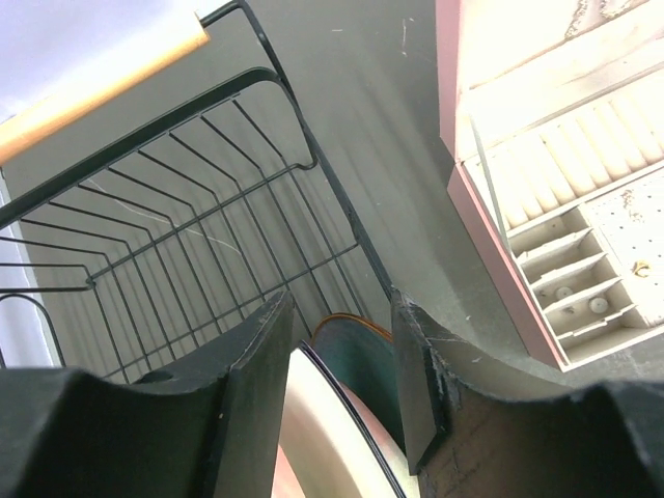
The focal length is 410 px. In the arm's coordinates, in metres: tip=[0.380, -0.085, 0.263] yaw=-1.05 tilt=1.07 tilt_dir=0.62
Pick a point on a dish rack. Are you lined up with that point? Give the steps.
Dish rack: at (160, 239)
Going straight down, the gripper lands at: (387, 316)
Error right in the picture ≈ -0.233 m
Error up in the picture ≈ 0.080 m
Picture right, in the arm's axes = (cos(yaw), sin(yaw)) = (cos(-1.05), sin(-1.05)) = (0.498, -0.867)
Picture up, in the arm's axes = (-sin(yaw), cos(yaw)) = (0.867, 0.498)
Move = error right * picture right + error up * picture up = -0.233 * (0.498, -0.867) + 0.080 * (0.867, 0.498) = (-0.047, 0.242) m
New position = tip + move = (0.380, -0.085) + (-0.047, 0.242) = (0.333, 0.157) m
Distance to move = sqrt((-0.047)^2 + 0.242^2) = 0.247 m
Lined up (within 0.02 m)? 0.247 >= 0.02, so no
